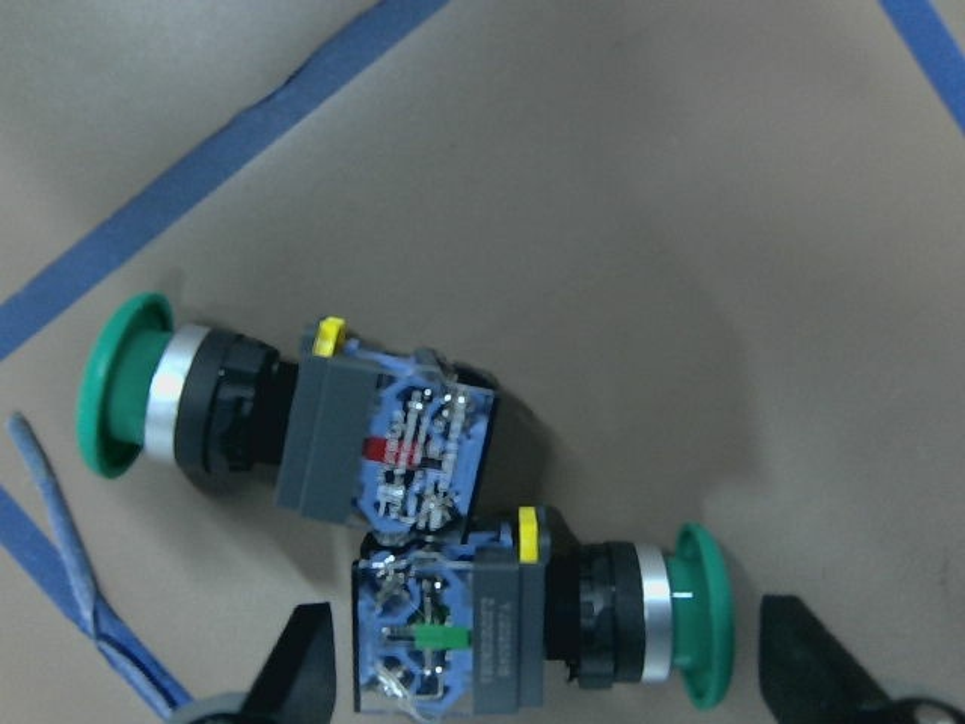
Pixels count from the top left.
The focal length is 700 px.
Prompt: Test item: indicate whether the green cap seen at <125, 355> is located left or right of the gripper.
Response: Left

Prompt: please estimate depth for the green cap seen at <125, 355>
Response: Roughly 133 millimeters

